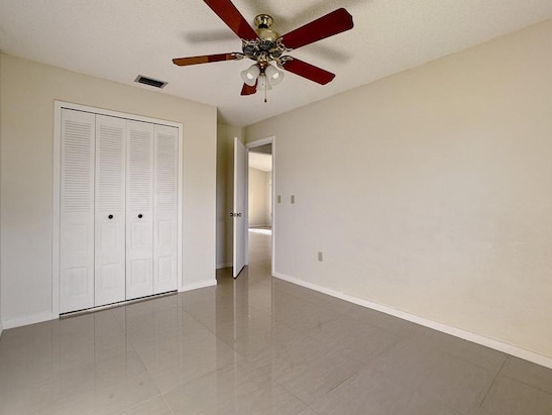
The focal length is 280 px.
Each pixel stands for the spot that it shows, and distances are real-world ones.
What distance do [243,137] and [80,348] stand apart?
3.84 m

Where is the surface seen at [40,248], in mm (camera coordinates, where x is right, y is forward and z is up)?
(-2241, 2574, -395)

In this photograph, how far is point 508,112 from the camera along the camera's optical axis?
2.27 meters

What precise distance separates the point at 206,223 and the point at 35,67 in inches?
91.8

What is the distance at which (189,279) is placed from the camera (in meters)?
3.60

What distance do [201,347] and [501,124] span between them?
2923 millimetres

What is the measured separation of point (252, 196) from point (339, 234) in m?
8.29

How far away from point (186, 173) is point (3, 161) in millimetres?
1713

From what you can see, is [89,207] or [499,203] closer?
[499,203]

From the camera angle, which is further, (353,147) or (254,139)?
(254,139)

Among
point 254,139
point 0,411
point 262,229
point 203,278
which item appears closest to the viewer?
point 0,411

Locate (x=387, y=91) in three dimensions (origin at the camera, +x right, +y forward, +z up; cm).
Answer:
(114, 301, 119)

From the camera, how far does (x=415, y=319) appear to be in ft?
9.12

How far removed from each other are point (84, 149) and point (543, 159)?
155 inches

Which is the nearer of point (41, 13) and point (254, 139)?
point (41, 13)

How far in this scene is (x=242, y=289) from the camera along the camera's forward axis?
12.1ft

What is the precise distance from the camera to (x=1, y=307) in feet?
7.78

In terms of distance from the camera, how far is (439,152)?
2.64 metres

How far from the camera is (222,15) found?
1491 mm

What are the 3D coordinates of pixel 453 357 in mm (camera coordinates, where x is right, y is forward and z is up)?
(1328, 2157, -1133)

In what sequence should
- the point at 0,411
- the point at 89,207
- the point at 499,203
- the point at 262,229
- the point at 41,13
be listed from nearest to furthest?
the point at 0,411 → the point at 41,13 → the point at 499,203 → the point at 89,207 → the point at 262,229

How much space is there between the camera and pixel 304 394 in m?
1.70

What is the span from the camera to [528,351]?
2.17m
